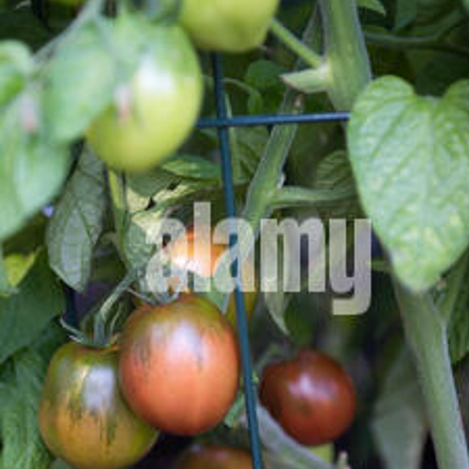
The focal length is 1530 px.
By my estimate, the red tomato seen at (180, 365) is 72 cm from the camera.
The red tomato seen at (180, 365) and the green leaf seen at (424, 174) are 15 cm apart.
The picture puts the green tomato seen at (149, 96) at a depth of 60 cm.
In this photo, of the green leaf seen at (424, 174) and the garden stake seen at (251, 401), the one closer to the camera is the green leaf.
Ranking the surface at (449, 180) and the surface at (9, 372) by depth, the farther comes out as the surface at (9, 372).
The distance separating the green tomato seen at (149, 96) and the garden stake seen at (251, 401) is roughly 23 cm.
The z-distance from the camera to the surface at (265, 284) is 82 cm.
